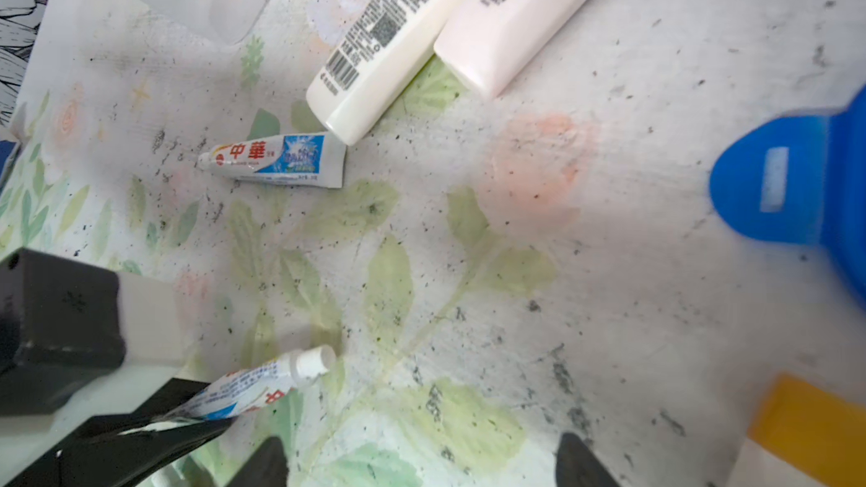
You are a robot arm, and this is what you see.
- the smooth white bottle @ (386, 48) left/right from fingers (inches; positive means left): 0.6
- Cam view up-or-down from the tool axis for the smooth white bottle @ (386, 48): up
- the smooth white bottle @ (386, 48) depth along approach from the gripper tips (inches): 5.1
